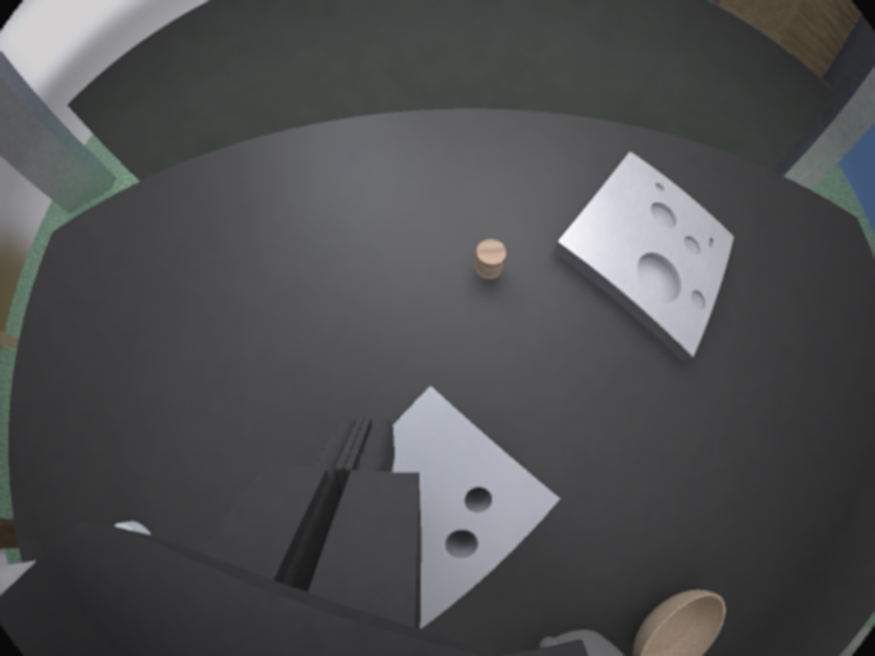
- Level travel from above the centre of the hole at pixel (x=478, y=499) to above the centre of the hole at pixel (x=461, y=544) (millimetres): 23
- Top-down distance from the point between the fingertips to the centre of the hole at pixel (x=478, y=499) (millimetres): 53
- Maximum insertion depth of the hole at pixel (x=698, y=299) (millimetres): 4
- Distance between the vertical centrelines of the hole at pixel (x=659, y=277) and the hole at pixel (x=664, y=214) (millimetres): 73
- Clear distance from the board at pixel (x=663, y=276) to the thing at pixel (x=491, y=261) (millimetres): 46
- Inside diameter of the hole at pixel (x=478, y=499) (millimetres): 13
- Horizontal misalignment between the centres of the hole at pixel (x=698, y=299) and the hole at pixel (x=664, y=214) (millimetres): 87
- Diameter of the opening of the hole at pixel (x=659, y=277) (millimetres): 47
